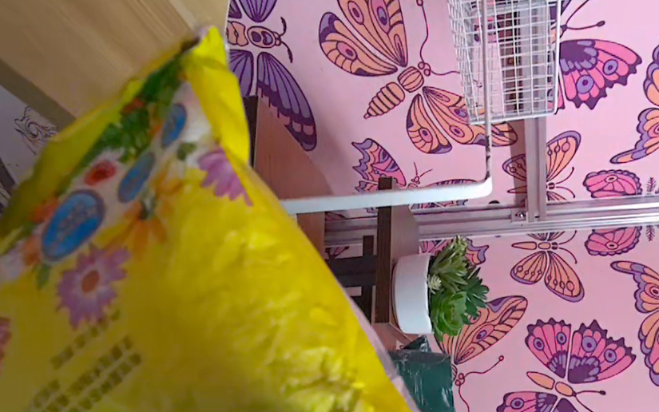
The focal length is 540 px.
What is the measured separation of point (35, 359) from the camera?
106mm

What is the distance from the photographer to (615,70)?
0.66 metres

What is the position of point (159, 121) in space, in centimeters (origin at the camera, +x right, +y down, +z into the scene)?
(-2.9, -1.3, 10.9)

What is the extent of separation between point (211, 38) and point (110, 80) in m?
0.15

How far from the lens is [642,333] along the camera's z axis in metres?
0.73

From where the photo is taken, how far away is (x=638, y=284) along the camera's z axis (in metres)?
0.78

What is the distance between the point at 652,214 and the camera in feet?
2.65

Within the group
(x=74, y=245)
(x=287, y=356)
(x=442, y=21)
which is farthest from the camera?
(x=442, y=21)

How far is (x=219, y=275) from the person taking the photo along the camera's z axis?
89 mm

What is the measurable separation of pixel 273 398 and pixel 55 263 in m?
0.05

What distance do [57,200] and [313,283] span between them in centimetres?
5.8

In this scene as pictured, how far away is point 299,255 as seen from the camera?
0.296 feet

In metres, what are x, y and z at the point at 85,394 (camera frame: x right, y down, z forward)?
(-0.039, 0.030, 0.098)

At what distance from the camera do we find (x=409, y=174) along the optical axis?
0.87 metres

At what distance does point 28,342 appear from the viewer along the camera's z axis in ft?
0.35

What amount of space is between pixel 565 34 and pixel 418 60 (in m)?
0.18

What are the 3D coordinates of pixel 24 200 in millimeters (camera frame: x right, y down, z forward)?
(-58, 1, 125)

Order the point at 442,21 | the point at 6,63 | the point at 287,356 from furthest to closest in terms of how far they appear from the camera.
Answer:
the point at 442,21 > the point at 6,63 > the point at 287,356

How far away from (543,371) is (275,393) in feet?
2.60

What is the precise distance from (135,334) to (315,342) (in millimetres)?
31

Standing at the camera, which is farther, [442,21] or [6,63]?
[442,21]

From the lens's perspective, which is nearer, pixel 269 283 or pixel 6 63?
pixel 269 283
